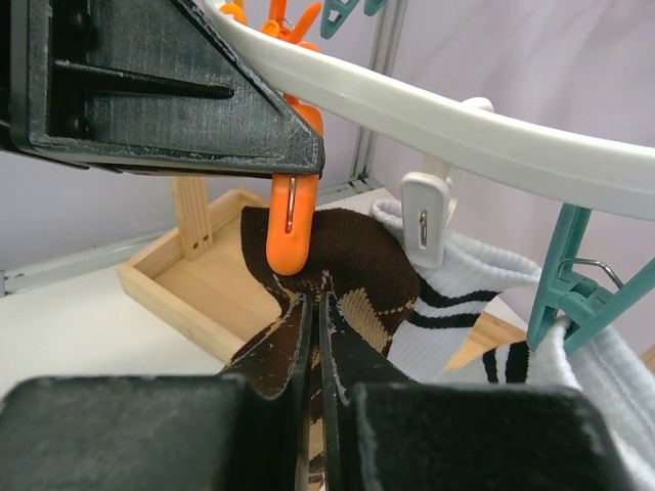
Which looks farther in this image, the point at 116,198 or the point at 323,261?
the point at 116,198

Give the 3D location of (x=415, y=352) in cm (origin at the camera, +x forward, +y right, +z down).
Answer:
(17.7, 3.9, 4.6)

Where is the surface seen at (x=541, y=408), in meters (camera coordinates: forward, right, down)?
(0.032, 0.018, 0.013)

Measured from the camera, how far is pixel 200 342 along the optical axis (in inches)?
19.30

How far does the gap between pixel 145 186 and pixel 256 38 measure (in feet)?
1.868

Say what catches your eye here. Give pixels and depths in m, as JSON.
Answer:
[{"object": "argyle sock", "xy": [379, 266], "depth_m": 0.147}, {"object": "white clip", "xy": [425, 215], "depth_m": 0.129}]

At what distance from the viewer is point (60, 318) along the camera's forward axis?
0.505 m

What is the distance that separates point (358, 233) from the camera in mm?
147

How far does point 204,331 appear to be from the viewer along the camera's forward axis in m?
0.470

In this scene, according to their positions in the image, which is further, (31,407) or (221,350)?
(221,350)

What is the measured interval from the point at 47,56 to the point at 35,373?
1.555 feet

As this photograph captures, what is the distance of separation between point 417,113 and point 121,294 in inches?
21.26

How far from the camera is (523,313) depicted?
0.592 meters

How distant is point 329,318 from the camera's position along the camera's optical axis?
11.5 cm

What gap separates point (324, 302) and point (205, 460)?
103 mm

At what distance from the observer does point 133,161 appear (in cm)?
11.7

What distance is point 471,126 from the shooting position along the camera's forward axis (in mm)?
98
